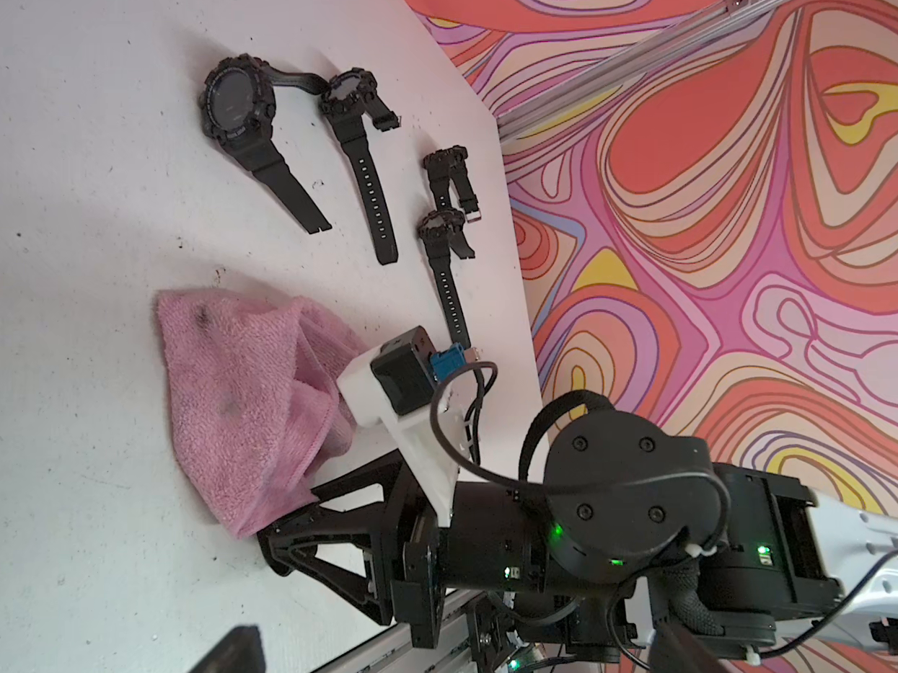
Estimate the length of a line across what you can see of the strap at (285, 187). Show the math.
True span ~ 7.9 cm
Endpoints: (250, 146), (323, 231)
Span in pixels = sqrt((323 - 250)**2 + (231 - 146)**2) = 112 px
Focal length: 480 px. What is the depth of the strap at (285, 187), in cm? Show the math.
Distance = focal length * true span / span in pixels = 480 * 7.9 / 112 = 33.9 cm
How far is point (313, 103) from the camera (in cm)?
43.6
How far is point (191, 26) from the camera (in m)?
0.333
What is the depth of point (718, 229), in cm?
76.6
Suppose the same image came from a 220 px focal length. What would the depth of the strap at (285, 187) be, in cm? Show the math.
Distance = focal length * true span / span in pixels = 220 * 7.9 / 112 = 15.5 cm
